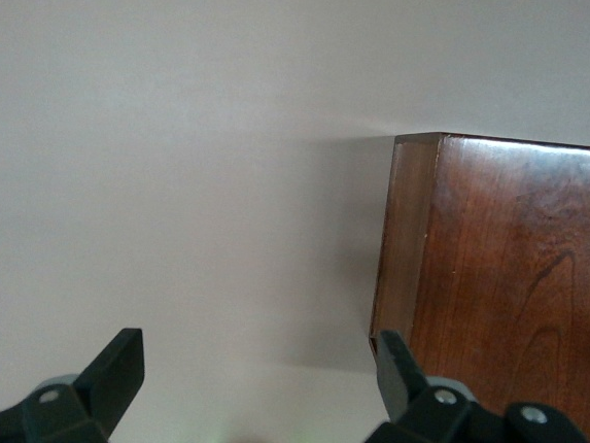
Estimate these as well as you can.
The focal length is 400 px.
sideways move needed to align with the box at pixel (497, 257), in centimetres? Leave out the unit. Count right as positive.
+24.5
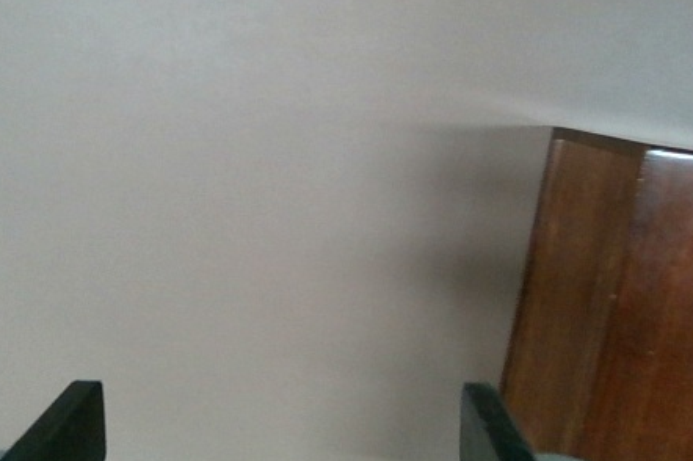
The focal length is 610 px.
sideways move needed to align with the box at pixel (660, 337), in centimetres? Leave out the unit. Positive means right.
+26.3
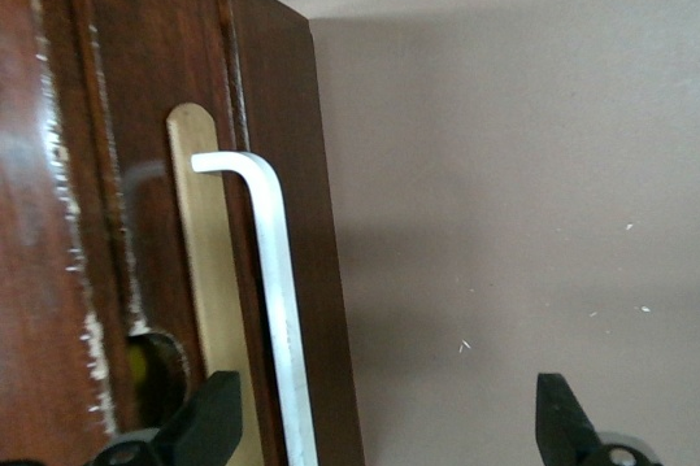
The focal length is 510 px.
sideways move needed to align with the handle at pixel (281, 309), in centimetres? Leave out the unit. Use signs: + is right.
-4.5
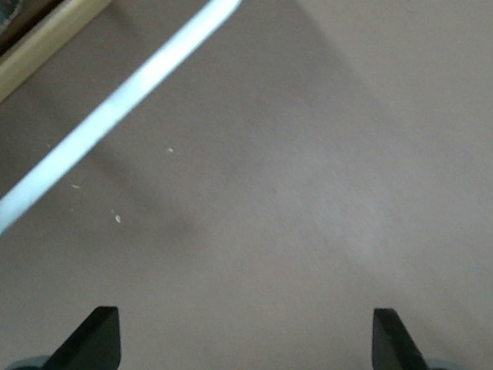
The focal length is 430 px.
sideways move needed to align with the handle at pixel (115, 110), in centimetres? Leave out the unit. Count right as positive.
-4.0
